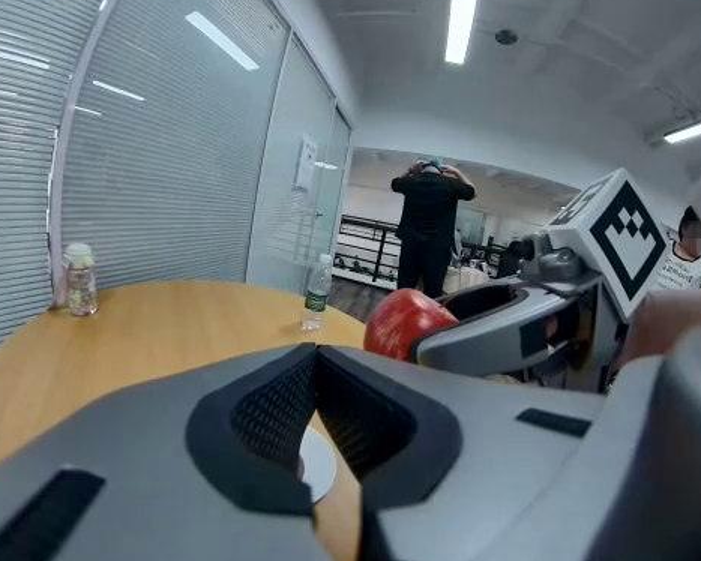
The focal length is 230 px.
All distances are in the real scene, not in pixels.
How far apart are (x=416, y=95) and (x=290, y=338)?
350.1 cm

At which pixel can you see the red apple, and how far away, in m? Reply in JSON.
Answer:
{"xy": [406, 321], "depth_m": 0.155}

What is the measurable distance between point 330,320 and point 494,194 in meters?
4.091

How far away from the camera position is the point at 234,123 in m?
0.874

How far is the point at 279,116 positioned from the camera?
3.907 ft

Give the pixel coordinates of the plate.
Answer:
[318,471]

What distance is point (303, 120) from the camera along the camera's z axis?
148.7 centimetres

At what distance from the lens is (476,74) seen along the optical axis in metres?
2.211

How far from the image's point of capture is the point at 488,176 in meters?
3.397

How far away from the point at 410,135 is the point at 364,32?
154.0 cm

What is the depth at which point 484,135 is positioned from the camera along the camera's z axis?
253.0 centimetres

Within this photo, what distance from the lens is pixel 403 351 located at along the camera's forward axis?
144mm

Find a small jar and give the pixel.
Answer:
(78, 282)

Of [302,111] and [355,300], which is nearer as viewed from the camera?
[302,111]

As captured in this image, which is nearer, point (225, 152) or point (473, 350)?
point (473, 350)

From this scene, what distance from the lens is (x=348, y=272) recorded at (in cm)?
357.8

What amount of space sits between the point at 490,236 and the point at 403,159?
2.020m

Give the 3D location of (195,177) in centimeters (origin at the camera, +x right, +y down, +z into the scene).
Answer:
(-67.8, -43.8, 78.4)

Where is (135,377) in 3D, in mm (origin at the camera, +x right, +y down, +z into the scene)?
(-388, 204, 308)

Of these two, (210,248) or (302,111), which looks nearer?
(210,248)
